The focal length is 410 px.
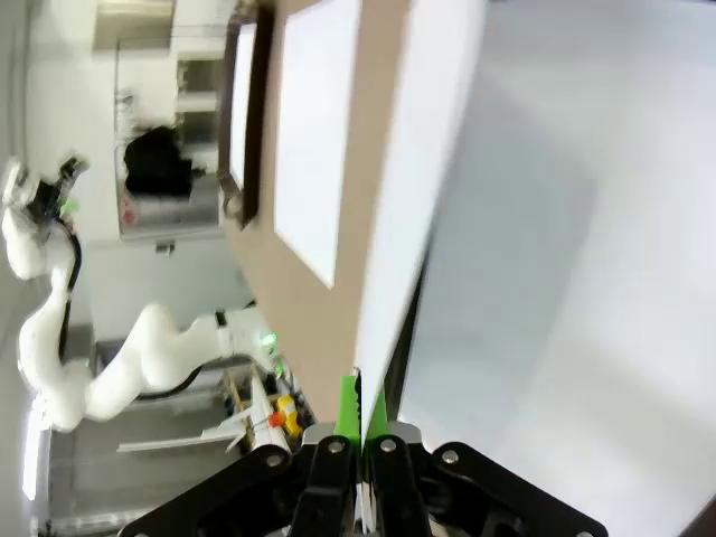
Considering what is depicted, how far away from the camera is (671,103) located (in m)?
0.105

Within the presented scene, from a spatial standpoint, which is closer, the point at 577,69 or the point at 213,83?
the point at 577,69

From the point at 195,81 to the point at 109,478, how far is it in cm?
393.3

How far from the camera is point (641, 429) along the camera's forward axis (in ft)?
0.428

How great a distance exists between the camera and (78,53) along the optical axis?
285.9 centimetres

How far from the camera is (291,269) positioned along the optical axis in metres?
0.537

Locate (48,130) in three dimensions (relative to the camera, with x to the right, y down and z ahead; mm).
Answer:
(-3251, -1558, 3060)

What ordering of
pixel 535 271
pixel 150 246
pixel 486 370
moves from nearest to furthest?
pixel 535 271 → pixel 486 370 → pixel 150 246

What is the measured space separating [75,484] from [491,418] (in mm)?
3838

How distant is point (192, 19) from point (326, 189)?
13.602ft

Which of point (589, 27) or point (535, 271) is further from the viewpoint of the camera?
point (535, 271)

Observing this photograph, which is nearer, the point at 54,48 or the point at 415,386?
the point at 415,386

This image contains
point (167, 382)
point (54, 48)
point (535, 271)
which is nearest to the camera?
point (535, 271)

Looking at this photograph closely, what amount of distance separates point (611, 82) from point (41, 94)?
15.472ft

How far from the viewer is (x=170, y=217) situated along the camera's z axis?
424.9 cm

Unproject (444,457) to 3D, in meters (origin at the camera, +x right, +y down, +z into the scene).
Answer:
(0.022, 0.047, 0.099)

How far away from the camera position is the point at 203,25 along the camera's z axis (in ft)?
10.826

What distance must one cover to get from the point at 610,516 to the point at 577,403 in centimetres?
6.1

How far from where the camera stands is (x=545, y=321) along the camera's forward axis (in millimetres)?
178

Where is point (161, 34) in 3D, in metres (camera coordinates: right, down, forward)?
(-2.011, -2.475, 3.158)

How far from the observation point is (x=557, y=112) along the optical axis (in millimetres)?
154

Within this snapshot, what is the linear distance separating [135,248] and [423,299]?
478.1cm

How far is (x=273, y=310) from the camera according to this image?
652mm
